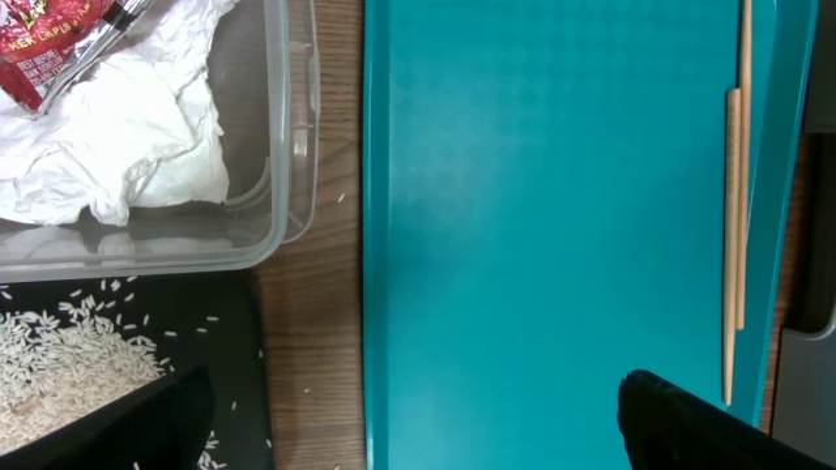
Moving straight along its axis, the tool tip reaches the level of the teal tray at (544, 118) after 0.216 meters.
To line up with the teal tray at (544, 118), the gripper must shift right.
